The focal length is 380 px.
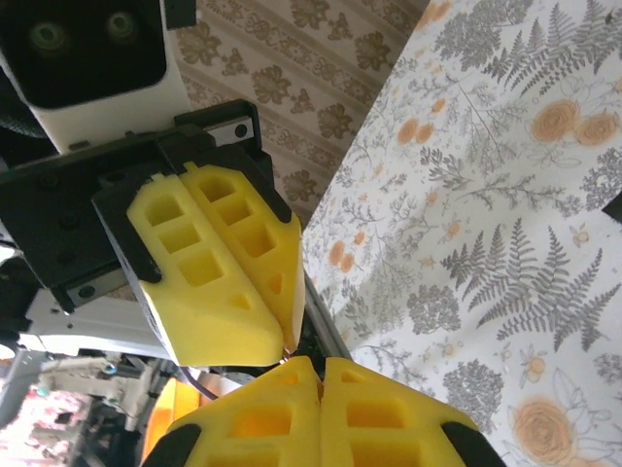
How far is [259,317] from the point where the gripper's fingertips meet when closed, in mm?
21

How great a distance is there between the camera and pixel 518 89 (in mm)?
381

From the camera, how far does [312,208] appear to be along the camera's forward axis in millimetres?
788

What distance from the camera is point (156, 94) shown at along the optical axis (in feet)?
0.461

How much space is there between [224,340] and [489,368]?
0.273m

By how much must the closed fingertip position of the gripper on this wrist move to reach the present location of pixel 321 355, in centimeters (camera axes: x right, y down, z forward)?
(0.9, 12.8, 41.5)

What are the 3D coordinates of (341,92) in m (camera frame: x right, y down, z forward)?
(0.052, -0.263, 0.710)

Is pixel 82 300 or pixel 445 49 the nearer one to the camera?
pixel 82 300

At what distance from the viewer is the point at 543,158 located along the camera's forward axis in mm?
329

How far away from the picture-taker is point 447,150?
442 mm

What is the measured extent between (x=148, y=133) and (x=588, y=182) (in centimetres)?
30.9

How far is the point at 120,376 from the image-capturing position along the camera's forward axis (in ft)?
4.107

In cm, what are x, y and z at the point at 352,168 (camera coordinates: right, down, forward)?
(6.4, -10.7, 63.4)

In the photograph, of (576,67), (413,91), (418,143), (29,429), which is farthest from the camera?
(29,429)

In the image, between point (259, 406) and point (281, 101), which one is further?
point (281, 101)

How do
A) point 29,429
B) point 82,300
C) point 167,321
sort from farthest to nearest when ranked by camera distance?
point 29,429 → point 82,300 → point 167,321

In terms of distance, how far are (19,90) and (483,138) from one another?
1.309 feet

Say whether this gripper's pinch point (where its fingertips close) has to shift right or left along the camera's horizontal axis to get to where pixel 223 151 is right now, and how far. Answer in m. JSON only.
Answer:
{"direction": "left", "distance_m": 0.033}

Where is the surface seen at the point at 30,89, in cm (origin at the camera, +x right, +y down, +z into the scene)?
(-7.7, -3.9, 10.3)

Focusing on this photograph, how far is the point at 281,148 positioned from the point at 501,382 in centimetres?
55.2

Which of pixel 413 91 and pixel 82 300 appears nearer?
pixel 82 300

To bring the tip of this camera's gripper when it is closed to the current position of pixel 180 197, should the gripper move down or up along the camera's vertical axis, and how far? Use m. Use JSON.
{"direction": "up", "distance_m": 0.046}

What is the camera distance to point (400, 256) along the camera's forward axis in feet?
1.470

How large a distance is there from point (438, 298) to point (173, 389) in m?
0.471

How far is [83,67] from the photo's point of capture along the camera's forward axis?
0.107 metres

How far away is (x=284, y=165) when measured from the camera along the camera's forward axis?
736mm

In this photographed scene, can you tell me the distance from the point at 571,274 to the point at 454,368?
0.124 meters
